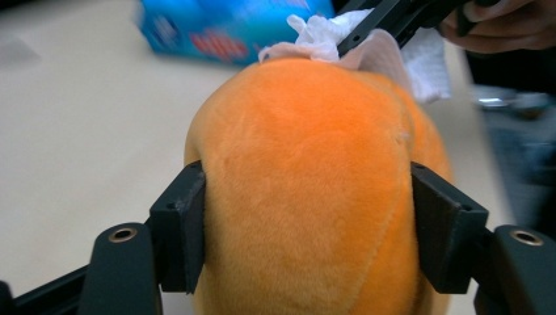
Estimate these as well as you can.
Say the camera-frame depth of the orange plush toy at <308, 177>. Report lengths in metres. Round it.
0.08 metres
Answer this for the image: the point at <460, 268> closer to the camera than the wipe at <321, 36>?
Yes
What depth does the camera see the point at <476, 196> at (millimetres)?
200 millimetres
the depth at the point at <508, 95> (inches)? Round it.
55 inches
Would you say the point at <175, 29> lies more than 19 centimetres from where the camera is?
Yes
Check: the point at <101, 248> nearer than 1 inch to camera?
No
